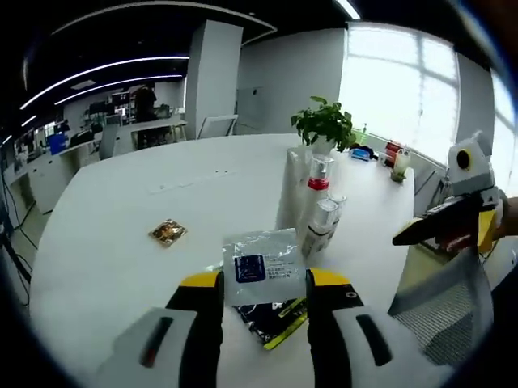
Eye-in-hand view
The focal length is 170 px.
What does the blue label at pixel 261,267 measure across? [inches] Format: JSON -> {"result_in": 0.9}
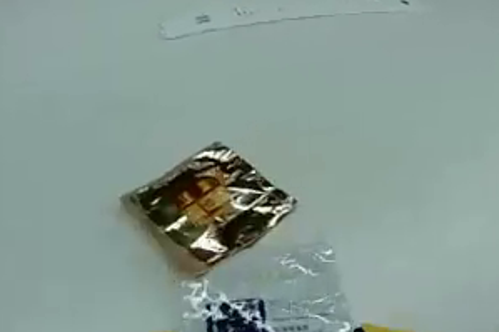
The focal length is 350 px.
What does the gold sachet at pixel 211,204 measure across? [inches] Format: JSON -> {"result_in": 2.3}
